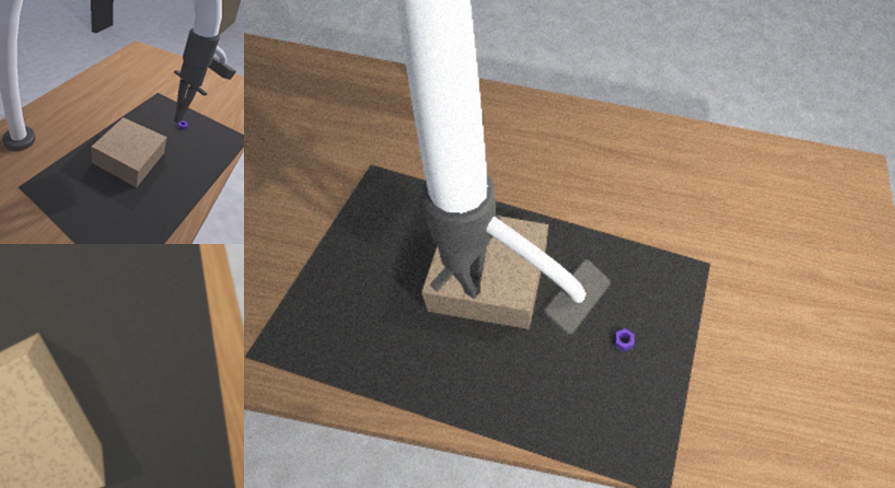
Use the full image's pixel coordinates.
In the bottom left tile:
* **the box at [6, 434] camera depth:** 23 centimetres
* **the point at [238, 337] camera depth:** 29 centimetres
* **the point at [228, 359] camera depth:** 30 centimetres
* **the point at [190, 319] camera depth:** 28 centimetres
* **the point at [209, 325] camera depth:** 28 centimetres
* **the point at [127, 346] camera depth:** 28 centimetres
